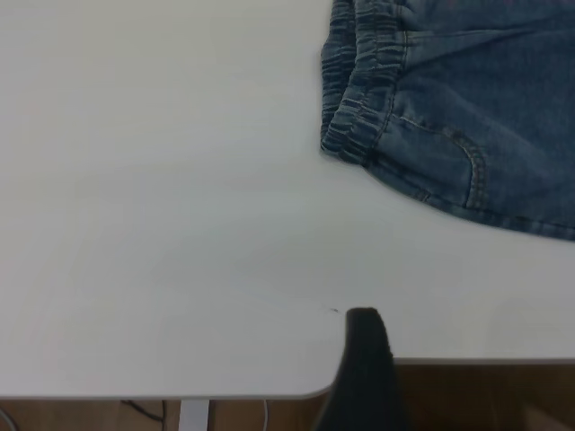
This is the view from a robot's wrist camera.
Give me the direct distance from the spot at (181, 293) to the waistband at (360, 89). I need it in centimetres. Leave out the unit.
22.9

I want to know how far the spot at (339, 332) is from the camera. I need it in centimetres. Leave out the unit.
40.3

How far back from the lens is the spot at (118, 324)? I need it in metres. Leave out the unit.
0.414

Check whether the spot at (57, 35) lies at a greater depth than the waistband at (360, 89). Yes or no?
yes

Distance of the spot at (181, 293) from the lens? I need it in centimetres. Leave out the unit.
42.5

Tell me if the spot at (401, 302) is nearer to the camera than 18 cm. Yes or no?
no

